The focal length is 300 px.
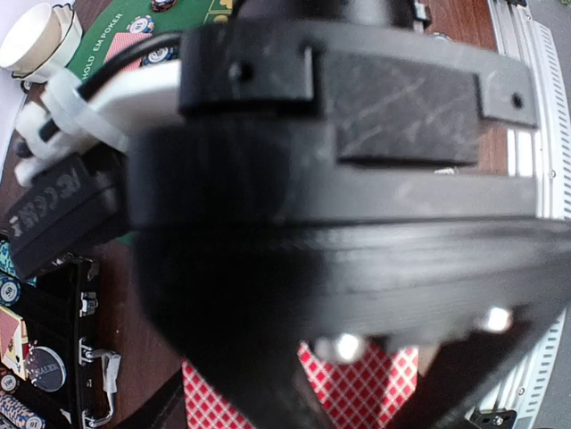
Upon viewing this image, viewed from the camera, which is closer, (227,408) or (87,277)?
(227,408)

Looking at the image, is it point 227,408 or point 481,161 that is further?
point 481,161

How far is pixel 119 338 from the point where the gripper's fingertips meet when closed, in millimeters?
286

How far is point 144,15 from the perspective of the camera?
322 mm

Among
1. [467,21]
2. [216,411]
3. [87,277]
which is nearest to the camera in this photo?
[216,411]

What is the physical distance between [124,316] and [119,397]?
0.11 metres

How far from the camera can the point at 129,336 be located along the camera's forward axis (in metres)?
0.28

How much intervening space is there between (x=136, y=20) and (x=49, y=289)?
0.36 meters

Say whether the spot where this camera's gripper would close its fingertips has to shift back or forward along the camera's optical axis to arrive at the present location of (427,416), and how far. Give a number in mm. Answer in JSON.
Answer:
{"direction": "back", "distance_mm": 42}

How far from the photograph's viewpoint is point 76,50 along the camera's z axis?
322 mm

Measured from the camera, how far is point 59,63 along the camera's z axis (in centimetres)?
30.3

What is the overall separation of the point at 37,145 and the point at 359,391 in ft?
0.36

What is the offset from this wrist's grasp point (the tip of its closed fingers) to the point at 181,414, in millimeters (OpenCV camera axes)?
(-31, -2, -27)

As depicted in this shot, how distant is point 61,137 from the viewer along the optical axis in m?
0.06

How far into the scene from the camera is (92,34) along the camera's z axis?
32.4 centimetres

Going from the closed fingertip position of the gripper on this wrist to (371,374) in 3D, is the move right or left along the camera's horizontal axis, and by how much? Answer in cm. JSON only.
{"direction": "right", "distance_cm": 1.9}

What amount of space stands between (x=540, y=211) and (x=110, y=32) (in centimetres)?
62.8

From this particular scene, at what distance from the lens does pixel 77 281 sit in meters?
0.25

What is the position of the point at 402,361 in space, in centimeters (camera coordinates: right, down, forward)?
(2.9, 3.6, 6.9)

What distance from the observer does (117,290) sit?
0.29 meters

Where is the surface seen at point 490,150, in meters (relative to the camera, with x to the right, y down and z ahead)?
(0.229, -0.085, 0.291)

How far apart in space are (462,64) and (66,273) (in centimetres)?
35.4

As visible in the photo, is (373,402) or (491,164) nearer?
(373,402)

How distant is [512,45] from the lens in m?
0.30

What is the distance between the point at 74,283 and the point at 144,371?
0.403 feet

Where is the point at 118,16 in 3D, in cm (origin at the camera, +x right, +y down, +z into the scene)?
(-26.3, -31.1, 32.5)

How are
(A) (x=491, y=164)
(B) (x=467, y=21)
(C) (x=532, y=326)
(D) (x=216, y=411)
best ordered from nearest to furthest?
(C) (x=532, y=326), (D) (x=216, y=411), (A) (x=491, y=164), (B) (x=467, y=21)
